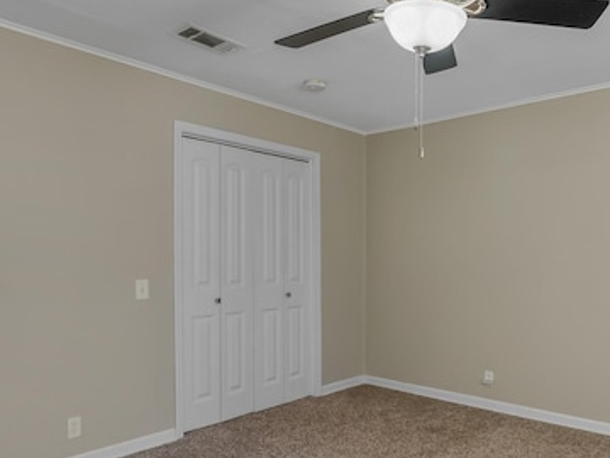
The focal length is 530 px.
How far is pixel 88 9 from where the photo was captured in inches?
109

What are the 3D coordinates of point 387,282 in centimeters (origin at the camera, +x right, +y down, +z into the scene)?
(78, 50, 486)

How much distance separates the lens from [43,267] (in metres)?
3.10

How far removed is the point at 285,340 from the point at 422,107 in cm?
222

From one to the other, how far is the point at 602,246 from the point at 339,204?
89.0 inches

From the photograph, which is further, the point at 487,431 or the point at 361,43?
the point at 487,431

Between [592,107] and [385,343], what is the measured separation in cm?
263

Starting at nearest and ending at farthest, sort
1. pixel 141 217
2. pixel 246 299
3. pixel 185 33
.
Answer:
pixel 185 33 → pixel 141 217 → pixel 246 299

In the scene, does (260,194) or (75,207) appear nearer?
(75,207)

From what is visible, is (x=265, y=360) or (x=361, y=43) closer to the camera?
(x=361, y=43)

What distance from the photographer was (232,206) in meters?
4.14

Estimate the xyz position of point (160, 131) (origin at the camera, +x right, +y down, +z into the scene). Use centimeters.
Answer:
(-93, -62, 364)

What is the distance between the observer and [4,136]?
3011mm

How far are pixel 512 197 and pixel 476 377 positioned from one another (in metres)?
1.49

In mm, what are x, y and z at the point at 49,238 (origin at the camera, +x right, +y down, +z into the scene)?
(-1401, 63, 3137)

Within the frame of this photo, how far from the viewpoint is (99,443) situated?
3.25 metres

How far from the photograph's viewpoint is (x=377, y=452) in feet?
10.7

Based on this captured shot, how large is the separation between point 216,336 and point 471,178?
7.82 ft

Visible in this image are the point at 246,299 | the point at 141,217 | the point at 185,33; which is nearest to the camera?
the point at 185,33

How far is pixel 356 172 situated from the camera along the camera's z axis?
5.05 m

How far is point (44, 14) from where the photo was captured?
289 centimetres

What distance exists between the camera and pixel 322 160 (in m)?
4.75

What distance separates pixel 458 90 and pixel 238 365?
2632 millimetres
